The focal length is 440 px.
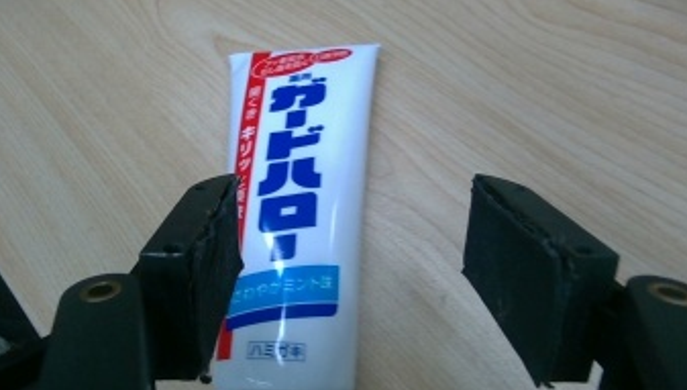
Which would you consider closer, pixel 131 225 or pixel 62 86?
pixel 131 225

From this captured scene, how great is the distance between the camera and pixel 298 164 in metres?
0.143

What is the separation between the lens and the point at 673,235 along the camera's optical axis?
15.4 centimetres

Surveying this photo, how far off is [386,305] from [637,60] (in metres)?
0.136

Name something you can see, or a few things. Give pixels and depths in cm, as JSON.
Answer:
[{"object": "tube", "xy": [296, 229], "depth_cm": 13.0}]

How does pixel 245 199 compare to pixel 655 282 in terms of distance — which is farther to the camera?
pixel 245 199

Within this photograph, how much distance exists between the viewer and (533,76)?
0.178m

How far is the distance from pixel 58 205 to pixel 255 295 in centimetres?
10.7

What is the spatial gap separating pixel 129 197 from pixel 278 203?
7.5 cm

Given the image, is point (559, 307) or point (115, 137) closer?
point (559, 307)

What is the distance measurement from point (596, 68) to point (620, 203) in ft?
0.181

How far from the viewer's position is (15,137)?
0.184 m

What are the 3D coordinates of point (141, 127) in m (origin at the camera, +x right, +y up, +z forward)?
(-0.086, 0.028, 0.182)

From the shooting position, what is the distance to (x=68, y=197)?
0.173 meters

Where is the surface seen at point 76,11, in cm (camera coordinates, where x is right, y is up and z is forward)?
(-13.2, 9.0, 20.6)

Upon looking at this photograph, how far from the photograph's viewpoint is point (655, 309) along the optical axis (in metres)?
0.064

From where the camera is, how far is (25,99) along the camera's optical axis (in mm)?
191

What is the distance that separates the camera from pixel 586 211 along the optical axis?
0.159 meters
